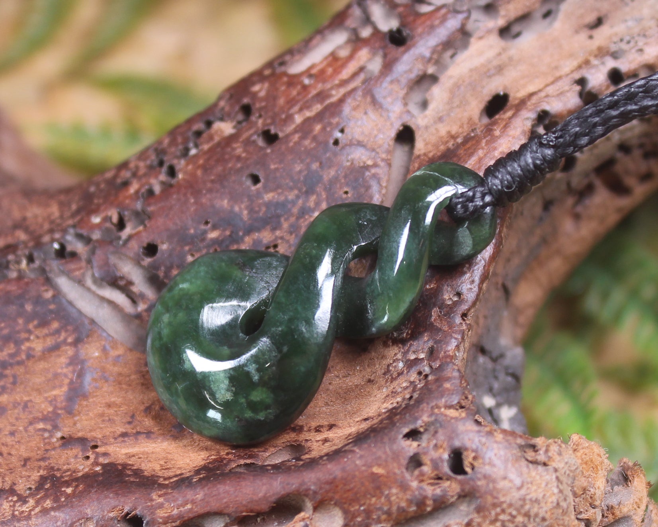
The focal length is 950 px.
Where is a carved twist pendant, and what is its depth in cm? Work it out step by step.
Pixel: (299, 307)
Edge pixels: (160, 397), (478, 181)
Size in the image = √((478 - 160)² + (397 - 181)²) = 384 px
Actual size ≈ 3.9 cm
Depth = focal length × actual size / size in the image = 950 × 3.9 / 384 = 9.6 cm
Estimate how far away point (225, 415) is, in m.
0.10
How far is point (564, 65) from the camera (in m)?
0.11
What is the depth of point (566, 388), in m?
0.13
